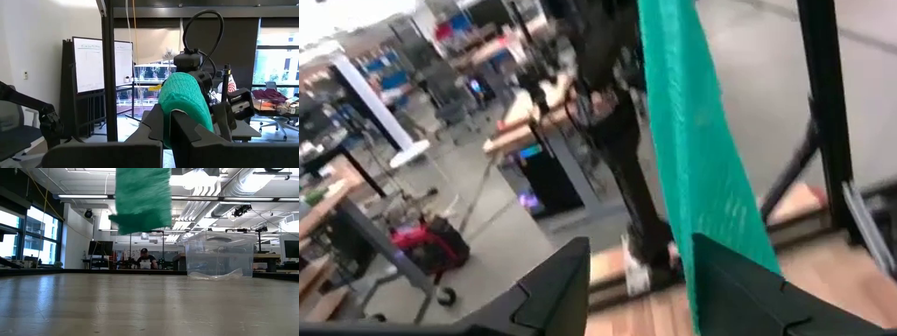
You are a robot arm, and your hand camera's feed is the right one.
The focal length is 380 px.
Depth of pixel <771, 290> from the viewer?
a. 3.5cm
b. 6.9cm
b
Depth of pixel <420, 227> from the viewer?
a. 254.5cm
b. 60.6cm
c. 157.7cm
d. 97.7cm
a
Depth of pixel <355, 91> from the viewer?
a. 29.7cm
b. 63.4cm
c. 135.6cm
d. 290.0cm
d
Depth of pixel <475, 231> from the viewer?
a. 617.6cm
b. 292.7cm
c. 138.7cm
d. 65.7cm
b
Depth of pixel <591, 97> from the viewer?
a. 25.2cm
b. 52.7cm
b
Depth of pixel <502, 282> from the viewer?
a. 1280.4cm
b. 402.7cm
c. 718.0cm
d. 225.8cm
d
